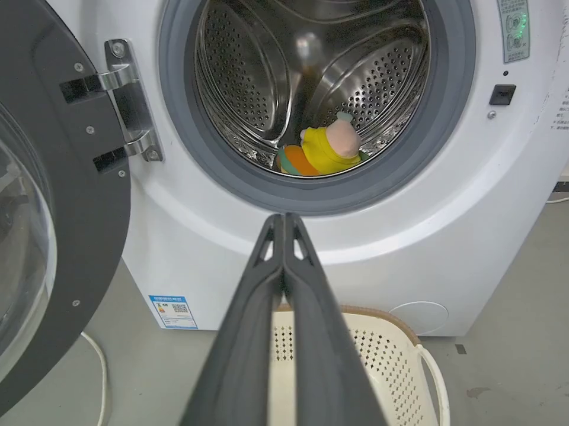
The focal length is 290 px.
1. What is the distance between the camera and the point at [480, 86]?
Approximately 29 cm.
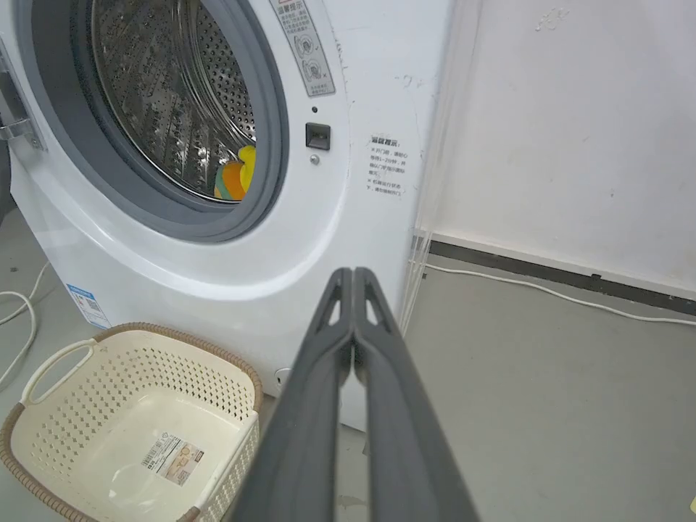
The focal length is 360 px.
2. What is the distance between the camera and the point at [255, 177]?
Approximately 36 cm.
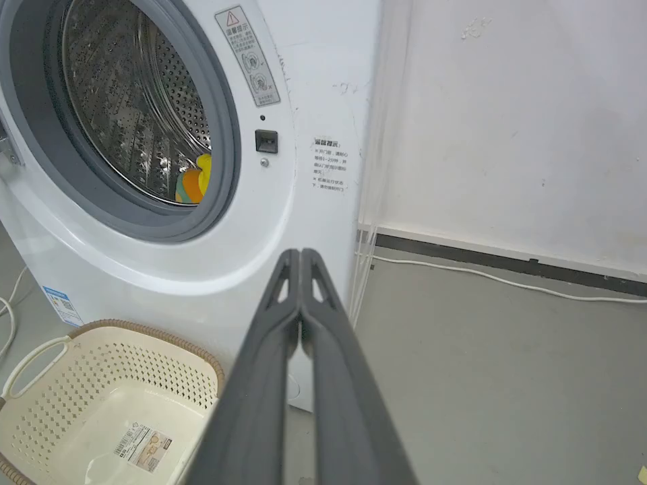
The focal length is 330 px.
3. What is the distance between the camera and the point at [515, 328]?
Approximately 76 cm.
